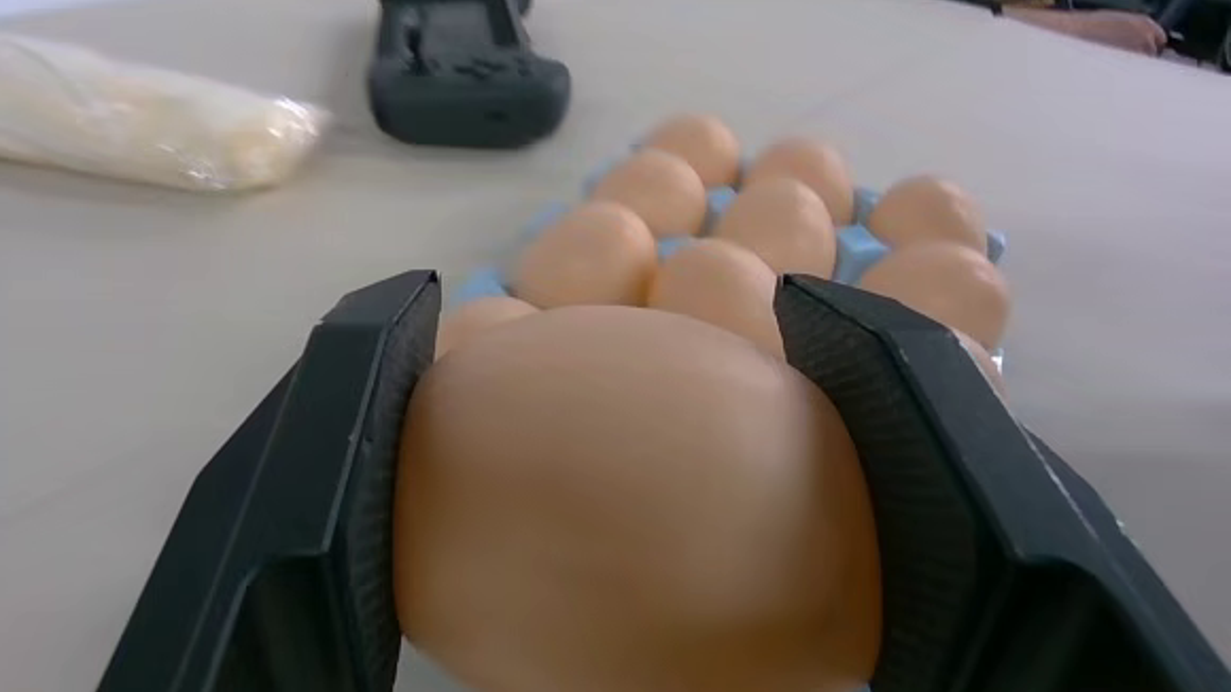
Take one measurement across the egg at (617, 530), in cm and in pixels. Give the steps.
Actual size ≈ 4.2 cm
Edges: (395, 530), (875, 530)
Apparent size = 875 - 395 = 480 px
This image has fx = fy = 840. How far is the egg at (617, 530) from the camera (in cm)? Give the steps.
Distance = focal length · actual size / apparent size = 840 · 4.2 / 480 = 7.3 cm
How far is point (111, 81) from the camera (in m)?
0.365
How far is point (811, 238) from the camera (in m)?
0.270
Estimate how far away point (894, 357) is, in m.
0.073
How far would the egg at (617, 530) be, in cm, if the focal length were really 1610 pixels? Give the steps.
Distance = focal length · actual size / apparent size = 1610 · 4.2 / 480 = 14.1 cm
